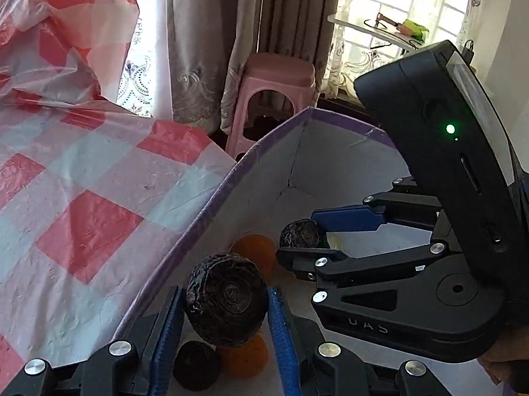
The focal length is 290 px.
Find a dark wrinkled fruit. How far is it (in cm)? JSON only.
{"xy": [226, 290], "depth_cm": 11.6}
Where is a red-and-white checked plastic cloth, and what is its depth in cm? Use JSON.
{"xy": [15, 207], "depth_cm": 17.3}
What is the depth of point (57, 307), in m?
0.131
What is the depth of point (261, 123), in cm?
138.9
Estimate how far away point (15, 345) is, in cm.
11.3
